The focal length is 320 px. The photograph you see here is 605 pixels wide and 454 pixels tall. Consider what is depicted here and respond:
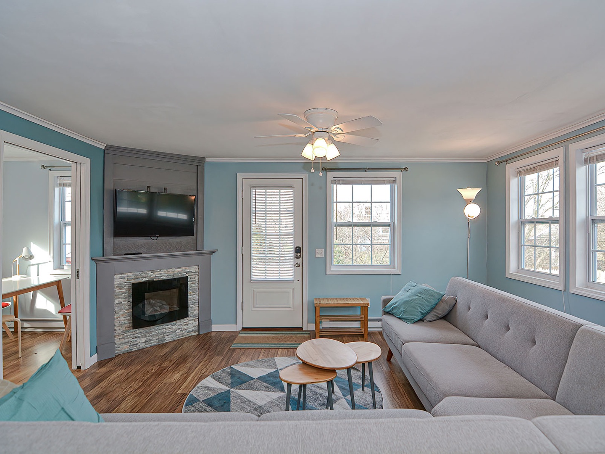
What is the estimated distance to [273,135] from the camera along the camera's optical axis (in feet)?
8.22

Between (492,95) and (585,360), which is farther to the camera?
(492,95)

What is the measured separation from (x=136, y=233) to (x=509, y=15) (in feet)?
12.8

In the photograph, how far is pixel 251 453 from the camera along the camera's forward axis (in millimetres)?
758

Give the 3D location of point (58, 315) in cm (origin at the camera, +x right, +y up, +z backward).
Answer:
(-337, -122, -459)

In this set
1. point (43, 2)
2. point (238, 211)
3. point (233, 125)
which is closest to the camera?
point (43, 2)

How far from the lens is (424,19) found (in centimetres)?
143

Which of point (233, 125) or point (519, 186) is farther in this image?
point (519, 186)

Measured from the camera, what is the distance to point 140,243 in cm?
398

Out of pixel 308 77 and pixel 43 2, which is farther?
pixel 308 77

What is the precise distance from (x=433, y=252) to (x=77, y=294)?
4.21 m

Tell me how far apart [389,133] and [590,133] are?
67.7 inches

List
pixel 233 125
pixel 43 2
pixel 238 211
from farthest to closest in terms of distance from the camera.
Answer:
1. pixel 238 211
2. pixel 233 125
3. pixel 43 2

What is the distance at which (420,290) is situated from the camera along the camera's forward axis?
3.29 m

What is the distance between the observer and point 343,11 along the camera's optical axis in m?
1.39

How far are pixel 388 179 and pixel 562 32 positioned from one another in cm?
288

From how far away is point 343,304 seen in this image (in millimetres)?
4013

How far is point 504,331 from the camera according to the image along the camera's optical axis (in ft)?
7.45

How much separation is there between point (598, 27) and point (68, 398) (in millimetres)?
2781

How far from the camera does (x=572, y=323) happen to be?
1736 millimetres

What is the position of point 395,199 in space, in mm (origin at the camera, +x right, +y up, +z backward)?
(1302, 388, -4391)

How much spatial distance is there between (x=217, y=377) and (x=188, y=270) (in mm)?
1599

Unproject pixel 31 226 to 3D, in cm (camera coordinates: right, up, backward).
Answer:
(-371, 0, -455)
